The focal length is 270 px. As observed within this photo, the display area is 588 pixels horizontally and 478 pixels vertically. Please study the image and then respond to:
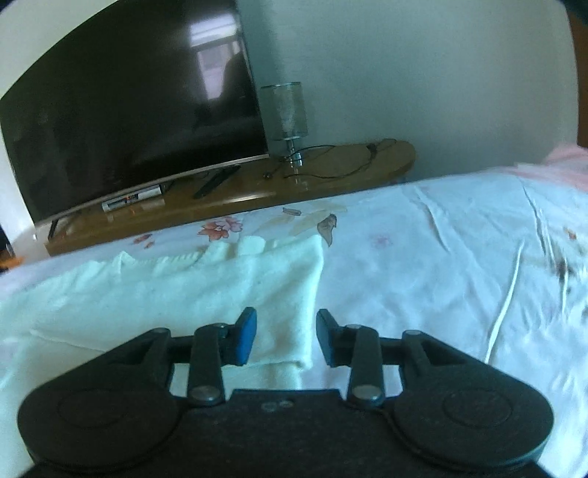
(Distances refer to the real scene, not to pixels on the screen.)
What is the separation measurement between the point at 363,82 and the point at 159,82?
693 mm

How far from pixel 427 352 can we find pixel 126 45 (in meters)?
0.963

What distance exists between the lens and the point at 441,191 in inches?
14.38

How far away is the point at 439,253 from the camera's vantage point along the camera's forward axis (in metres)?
0.251

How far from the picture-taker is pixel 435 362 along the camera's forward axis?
71 mm

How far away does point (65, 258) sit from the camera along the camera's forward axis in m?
0.404

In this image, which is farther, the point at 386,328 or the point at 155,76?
the point at 155,76

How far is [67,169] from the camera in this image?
0.760 m

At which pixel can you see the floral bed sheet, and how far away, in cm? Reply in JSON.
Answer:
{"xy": [441, 257], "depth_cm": 24.5}

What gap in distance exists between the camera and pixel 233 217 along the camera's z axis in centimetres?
40.5

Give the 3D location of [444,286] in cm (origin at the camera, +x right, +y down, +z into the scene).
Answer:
(13.8, 3.1, 21.3)

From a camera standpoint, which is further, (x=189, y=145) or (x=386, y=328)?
(x=189, y=145)

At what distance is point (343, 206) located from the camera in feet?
1.205

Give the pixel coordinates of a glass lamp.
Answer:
(287,114)

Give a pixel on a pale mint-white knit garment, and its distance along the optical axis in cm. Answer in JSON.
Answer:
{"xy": [191, 287], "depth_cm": 27.3}

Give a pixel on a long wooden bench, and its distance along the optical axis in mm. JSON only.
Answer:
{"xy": [257, 188], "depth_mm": 736}

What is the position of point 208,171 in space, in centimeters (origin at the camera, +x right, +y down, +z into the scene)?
(-26.7, -27.0, 88.7)

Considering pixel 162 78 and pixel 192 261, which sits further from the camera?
pixel 162 78

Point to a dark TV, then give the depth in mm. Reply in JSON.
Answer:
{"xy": [129, 107], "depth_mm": 665}

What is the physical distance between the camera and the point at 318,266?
267mm

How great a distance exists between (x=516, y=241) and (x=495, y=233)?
0.031m

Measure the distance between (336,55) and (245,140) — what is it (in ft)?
1.576
